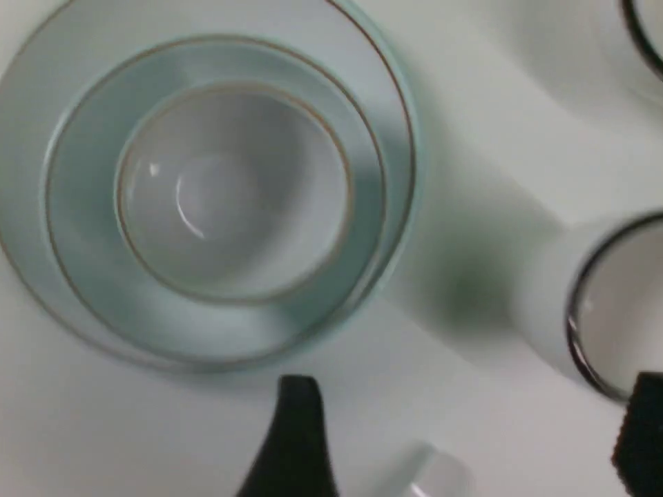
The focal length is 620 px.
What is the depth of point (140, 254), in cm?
27.1
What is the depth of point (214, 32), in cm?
26.4
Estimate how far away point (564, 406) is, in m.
0.310
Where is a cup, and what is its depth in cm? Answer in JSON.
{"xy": [596, 294], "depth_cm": 22.3}
